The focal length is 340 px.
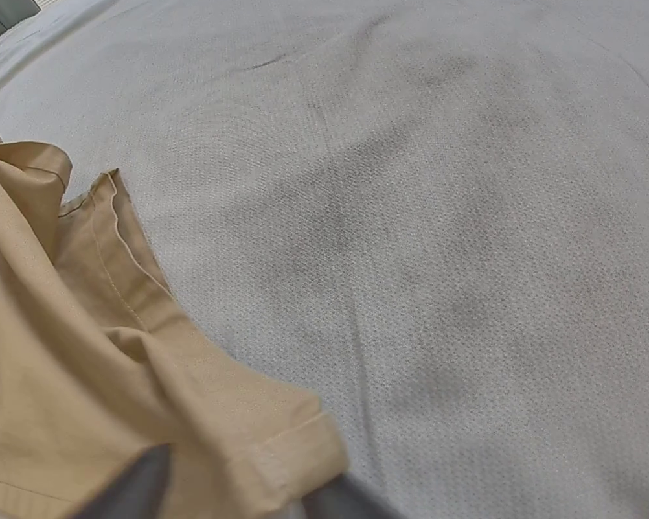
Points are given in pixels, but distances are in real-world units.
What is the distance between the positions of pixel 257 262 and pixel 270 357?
4.2 cm

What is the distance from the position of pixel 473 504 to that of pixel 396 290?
78 mm

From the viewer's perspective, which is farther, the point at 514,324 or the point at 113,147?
the point at 113,147

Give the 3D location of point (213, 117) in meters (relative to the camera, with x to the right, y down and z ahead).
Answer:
(-0.068, -0.092, 0.199)

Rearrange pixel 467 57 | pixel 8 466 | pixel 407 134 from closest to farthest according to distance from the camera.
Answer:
pixel 8 466 < pixel 407 134 < pixel 467 57

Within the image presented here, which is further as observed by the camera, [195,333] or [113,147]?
[113,147]

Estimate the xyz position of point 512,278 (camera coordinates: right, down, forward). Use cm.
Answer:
(7.3, 0.7, 12.7)

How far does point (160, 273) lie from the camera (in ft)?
0.46

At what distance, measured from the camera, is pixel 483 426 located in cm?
10.4

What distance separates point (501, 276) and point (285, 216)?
93 mm

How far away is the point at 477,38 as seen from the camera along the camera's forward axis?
0.20m

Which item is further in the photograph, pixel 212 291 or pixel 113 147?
pixel 113 147

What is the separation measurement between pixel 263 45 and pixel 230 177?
14.1cm

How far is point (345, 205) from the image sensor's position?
0.498ft

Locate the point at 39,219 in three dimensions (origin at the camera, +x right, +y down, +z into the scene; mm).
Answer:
(-140, -22, 127)

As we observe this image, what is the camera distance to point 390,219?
0.15 m

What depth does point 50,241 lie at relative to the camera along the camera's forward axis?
13.1 centimetres

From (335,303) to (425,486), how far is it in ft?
0.23

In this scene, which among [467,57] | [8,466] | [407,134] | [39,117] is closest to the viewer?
[8,466]

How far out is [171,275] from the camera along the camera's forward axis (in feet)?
0.48

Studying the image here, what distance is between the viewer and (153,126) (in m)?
0.21

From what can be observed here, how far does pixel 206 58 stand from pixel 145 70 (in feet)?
0.21

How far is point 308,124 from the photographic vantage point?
0.594 feet
